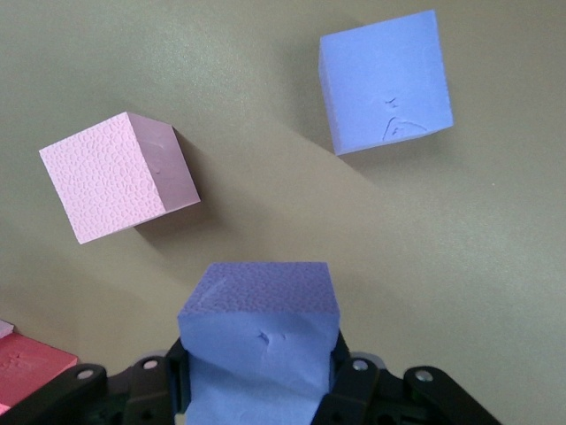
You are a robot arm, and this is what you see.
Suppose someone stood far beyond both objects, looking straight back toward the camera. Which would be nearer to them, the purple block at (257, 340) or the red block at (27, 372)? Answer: the red block
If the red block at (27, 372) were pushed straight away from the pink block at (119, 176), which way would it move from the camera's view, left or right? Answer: left
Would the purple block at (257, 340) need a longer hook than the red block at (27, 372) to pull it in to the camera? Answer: no
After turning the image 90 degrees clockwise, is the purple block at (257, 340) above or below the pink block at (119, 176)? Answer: below
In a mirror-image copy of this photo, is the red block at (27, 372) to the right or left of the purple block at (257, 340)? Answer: right
